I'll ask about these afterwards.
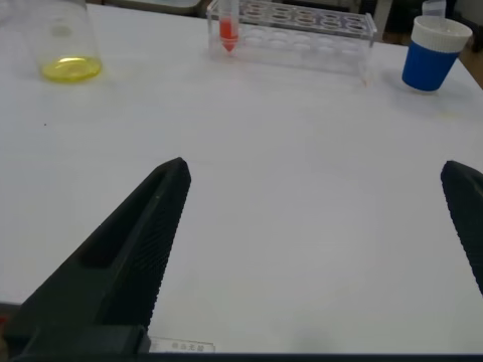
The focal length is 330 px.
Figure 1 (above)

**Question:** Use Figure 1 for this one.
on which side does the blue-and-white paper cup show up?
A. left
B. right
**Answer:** B

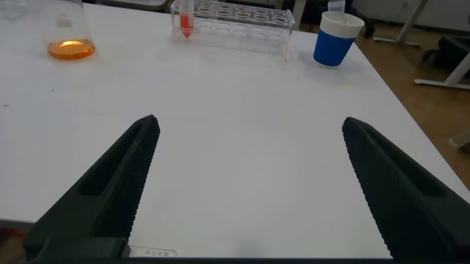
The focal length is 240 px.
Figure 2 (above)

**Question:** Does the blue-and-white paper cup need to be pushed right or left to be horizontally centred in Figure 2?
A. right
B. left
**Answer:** B

